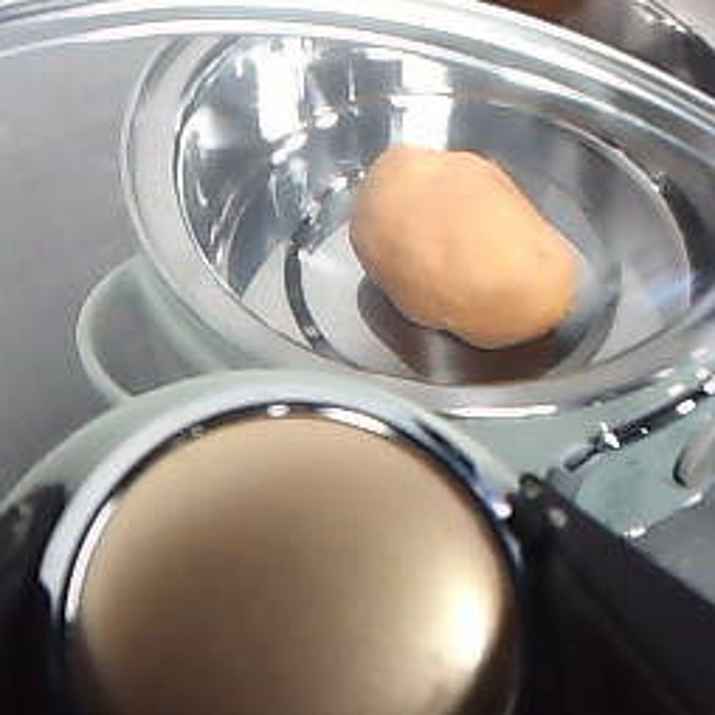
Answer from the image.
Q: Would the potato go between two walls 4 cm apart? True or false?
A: false
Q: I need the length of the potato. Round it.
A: 9 cm
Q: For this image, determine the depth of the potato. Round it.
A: 45 cm
